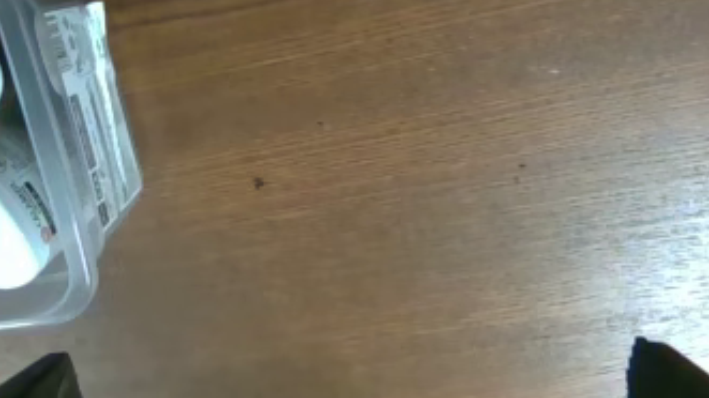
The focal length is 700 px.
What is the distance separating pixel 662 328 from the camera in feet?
1.19

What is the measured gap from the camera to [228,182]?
34.4 centimetres

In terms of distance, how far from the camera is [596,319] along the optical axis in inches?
14.24

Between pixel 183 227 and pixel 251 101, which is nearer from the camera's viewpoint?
pixel 251 101

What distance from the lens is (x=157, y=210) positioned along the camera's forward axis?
0.35m

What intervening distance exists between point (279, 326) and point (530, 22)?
0.648 ft

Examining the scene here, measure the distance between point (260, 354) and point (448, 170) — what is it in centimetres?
14.1

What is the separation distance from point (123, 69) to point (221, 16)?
0.182 feet

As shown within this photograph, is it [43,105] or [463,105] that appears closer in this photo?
[43,105]

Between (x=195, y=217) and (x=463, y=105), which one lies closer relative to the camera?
(x=463, y=105)

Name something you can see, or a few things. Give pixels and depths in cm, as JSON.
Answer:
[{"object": "label", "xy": [86, 108], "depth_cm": 27.6}]

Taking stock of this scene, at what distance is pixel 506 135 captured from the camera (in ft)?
1.08

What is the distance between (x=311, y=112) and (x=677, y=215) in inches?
7.17

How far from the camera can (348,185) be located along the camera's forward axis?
342 mm

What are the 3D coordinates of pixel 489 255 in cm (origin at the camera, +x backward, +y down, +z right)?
(-35.2, 2.7, 6.6)

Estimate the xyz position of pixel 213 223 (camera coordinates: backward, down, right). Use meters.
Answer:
(-0.352, 0.012, -0.072)

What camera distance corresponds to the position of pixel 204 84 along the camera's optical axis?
0.33m

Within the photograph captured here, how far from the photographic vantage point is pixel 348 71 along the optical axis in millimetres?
322
